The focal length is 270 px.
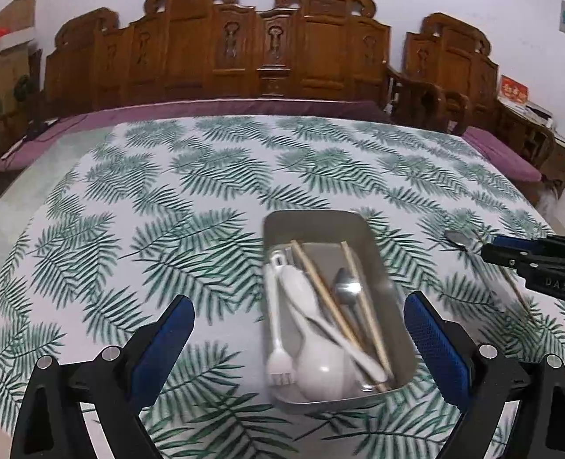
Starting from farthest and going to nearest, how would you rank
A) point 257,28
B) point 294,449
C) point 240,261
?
point 257,28 → point 240,261 → point 294,449

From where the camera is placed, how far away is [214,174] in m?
0.466

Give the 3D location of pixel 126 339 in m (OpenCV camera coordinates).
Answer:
(-0.164, 0.115, 0.232)

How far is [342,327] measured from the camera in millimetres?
247

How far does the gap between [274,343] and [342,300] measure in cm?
8.6

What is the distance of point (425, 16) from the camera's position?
0.994m

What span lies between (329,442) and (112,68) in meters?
1.720

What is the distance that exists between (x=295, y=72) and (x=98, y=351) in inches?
52.96

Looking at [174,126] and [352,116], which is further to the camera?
[352,116]

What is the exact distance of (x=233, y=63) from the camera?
114.5 centimetres

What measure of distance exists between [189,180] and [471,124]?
164.1 cm

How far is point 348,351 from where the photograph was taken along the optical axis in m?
0.225

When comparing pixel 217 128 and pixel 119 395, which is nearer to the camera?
pixel 119 395

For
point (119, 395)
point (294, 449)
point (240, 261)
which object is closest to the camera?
point (119, 395)

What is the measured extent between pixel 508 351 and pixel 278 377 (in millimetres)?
277

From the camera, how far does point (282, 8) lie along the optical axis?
101.5 cm

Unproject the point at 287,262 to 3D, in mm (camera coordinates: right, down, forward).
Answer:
(6, 38, 307)

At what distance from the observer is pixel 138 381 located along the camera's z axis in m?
0.068

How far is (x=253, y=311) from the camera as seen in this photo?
27.3 centimetres

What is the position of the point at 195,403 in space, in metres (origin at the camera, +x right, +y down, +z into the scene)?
(-0.079, 0.154, 0.195)

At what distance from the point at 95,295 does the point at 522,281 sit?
602 mm

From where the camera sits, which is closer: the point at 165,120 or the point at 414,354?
the point at 414,354

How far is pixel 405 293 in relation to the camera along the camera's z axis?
29.1 cm
